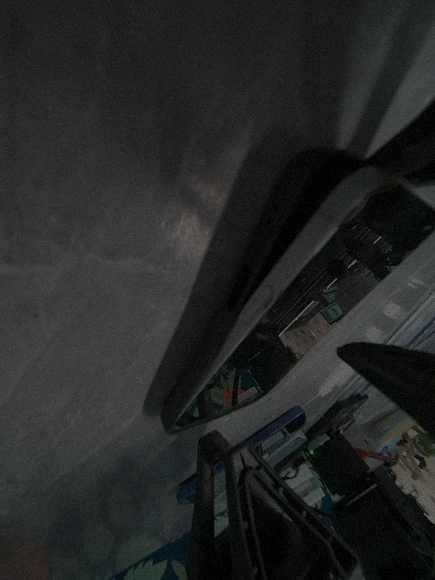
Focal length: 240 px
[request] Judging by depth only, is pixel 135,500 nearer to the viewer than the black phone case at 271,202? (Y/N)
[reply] N
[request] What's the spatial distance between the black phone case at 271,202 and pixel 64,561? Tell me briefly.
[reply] Roughly 34.4 centimetres.
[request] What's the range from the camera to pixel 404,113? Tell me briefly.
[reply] Its depth is about 8.5 centimetres.
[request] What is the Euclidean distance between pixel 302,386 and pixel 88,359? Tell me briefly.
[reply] 19.8 centimetres or so.
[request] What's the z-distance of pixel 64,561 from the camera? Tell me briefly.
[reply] Close to 23.4 centimetres.
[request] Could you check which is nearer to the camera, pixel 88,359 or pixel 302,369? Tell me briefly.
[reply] Pretty sure it's pixel 88,359.
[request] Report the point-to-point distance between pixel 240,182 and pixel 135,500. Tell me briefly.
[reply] 26.6 centimetres or so.
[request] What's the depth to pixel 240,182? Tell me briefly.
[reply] I'd say 7.2 centimetres.
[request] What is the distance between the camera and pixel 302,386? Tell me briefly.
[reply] 23.5 centimetres or so.
